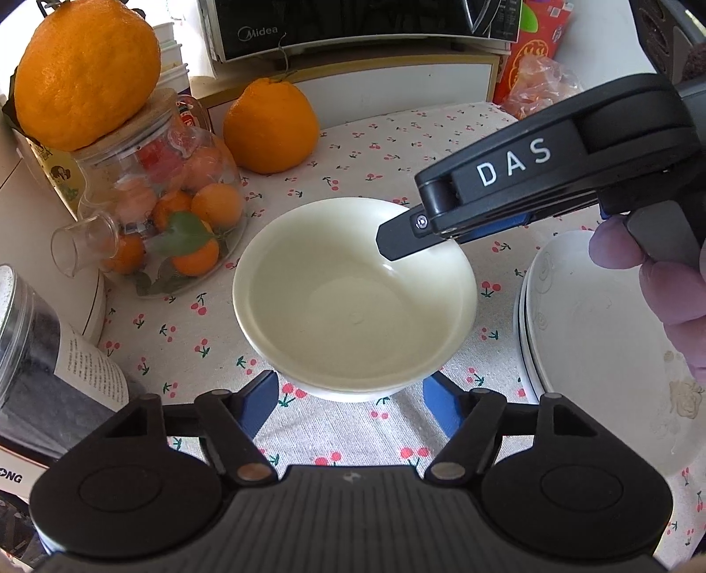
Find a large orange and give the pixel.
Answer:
(86,71)

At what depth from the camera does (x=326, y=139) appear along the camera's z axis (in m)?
0.343

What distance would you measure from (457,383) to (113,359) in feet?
0.749

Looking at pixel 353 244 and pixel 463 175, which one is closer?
pixel 463 175

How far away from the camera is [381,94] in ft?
1.255

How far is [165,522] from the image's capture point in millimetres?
40

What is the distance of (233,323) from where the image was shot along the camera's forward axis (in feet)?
0.653

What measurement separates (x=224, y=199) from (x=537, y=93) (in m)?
0.686

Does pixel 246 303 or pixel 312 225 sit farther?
pixel 312 225

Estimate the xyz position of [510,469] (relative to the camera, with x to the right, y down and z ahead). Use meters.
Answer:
(0.033, 0.035, 0.056)

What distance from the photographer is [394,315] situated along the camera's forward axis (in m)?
0.173

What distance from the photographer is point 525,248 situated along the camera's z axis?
0.237 m

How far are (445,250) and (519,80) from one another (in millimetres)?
674

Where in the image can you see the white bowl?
[355, 295]

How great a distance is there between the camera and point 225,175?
229 millimetres

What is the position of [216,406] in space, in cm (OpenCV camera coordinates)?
(-3.9, 3.1, 8.6)

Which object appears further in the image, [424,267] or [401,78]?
[401,78]

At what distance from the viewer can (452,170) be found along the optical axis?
83mm

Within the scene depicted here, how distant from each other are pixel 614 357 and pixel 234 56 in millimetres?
397
